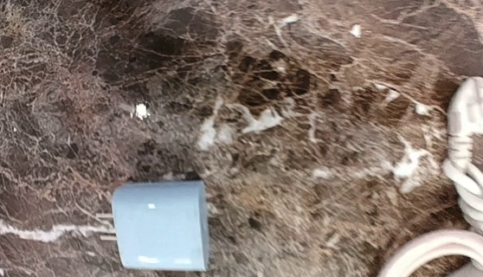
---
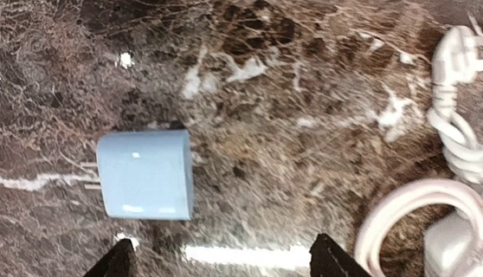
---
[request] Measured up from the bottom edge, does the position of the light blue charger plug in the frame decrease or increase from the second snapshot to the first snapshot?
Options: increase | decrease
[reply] decrease
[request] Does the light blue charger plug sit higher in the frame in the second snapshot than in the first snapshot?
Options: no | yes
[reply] yes
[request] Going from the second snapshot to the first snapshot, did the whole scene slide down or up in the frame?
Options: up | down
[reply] down
